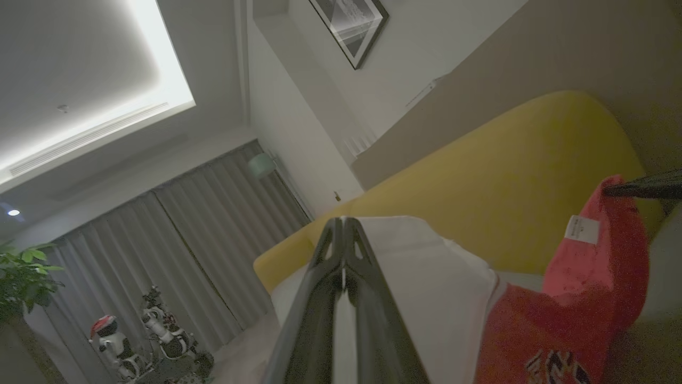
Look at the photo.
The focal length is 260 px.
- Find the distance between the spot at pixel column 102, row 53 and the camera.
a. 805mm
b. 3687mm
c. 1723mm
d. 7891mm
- c
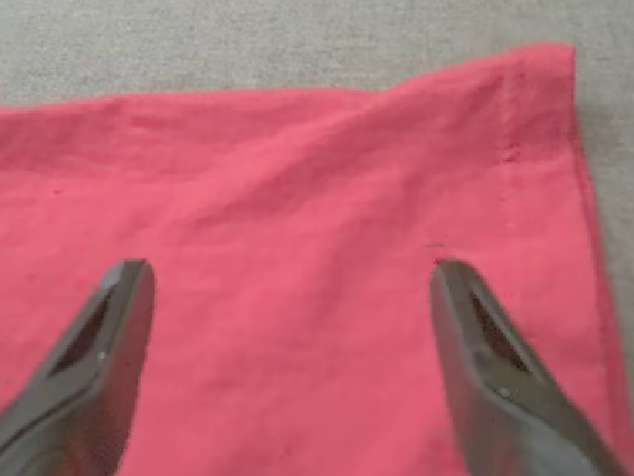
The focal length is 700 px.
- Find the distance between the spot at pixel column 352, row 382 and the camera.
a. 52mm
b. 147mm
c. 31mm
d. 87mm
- b
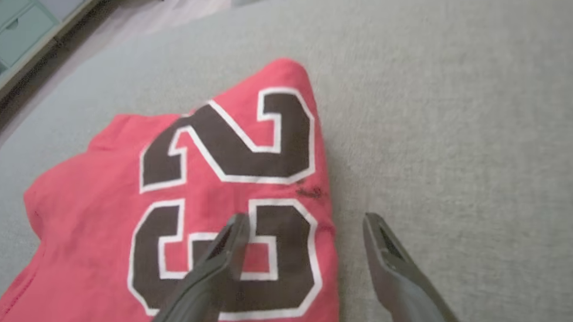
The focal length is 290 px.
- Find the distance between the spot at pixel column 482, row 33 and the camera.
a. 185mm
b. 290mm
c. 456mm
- a
